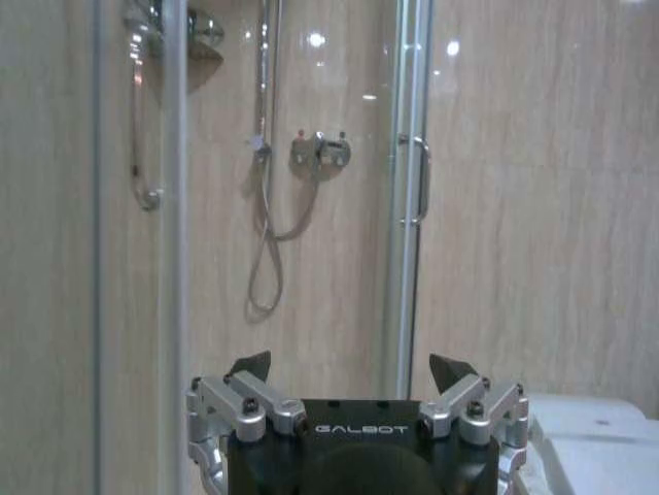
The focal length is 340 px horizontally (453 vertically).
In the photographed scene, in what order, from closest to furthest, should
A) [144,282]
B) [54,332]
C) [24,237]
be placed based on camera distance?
[24,237] < [54,332] < [144,282]

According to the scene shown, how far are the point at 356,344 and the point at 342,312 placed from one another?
0.342 feet

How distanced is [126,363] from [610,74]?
5.947 feet

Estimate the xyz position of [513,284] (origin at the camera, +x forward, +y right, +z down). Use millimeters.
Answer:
(1245, 659, 99)

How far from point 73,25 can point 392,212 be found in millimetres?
948

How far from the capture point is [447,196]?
1234 millimetres

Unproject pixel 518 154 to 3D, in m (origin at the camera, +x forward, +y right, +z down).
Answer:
(1.230, 0.669, -0.258)

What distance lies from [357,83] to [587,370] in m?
1.171

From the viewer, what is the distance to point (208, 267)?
123.1cm

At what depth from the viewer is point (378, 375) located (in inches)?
49.26

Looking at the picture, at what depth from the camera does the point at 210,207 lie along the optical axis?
4.012ft

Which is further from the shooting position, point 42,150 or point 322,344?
point 322,344

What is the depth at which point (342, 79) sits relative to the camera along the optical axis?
121.1 cm

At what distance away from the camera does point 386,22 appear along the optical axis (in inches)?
47.43

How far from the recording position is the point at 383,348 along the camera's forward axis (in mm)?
1245

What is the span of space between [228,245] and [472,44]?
1.031 meters

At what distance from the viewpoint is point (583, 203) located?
4.065ft

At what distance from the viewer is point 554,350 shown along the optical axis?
4.112ft

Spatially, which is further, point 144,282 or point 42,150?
point 144,282

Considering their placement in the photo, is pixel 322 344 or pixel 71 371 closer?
pixel 71 371

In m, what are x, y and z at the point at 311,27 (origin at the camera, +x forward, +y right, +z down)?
(1.200, -0.085, -0.590)

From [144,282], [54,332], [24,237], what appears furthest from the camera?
[144,282]

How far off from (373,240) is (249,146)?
514 mm
